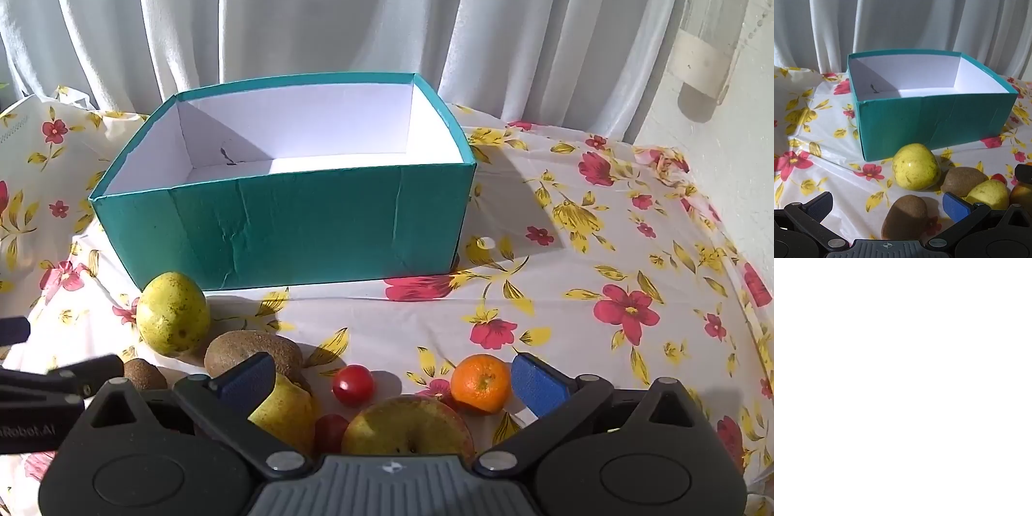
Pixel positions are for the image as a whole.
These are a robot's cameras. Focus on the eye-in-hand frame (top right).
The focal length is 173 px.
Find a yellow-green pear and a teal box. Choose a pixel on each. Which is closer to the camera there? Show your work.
Yellow-green pear: pixel (915, 166), depth ~ 19.6 cm
Teal box: pixel (932, 119), depth ~ 22.8 cm
Depths: 19.6 < 22.8
Closer: yellow-green pear
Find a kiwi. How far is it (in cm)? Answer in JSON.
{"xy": [964, 180], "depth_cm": 20.5}
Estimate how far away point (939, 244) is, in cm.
6.1
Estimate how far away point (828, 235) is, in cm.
6.6
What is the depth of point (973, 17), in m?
0.378
